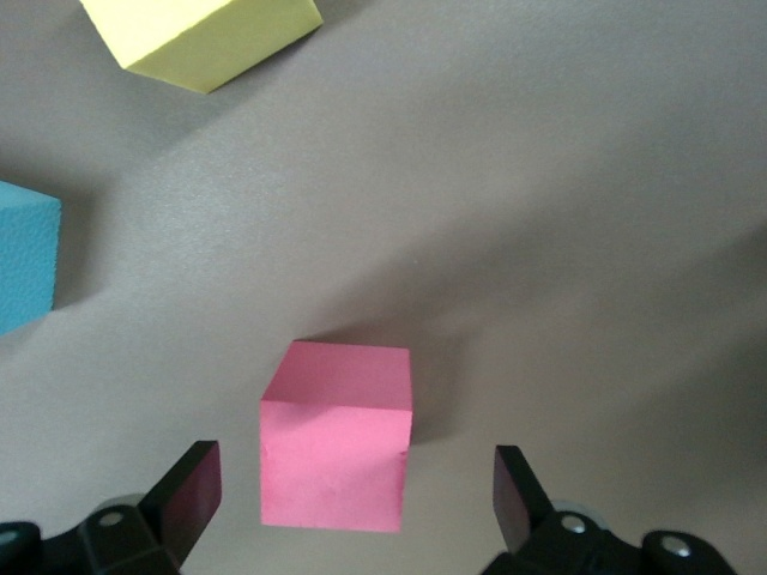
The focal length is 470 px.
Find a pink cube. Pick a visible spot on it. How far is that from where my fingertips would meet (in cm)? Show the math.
Where the fingertips would meet: pixel (358, 468), depth: about 16.4 cm
Pink cube: pixel (337, 401), depth: about 18.2 cm
Forward = object depth - fingertip depth = 18.2 - 16.4 = 1.8 cm
Right of the fingertips: about -0.9 cm
Down from the fingertips: about -1.9 cm
Straight-line distance = sqrt(forward^2 + right^2 + down^2) = sqrt(1.8^2 + (-0.9)^2 + (-1.9)^2) = 2.8 cm
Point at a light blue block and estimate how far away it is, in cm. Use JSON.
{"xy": [30, 215], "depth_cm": 19.9}
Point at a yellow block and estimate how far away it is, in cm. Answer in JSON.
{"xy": [193, 44], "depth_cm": 14.9}
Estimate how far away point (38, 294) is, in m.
0.220
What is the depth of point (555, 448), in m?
0.253
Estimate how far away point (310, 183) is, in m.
0.212
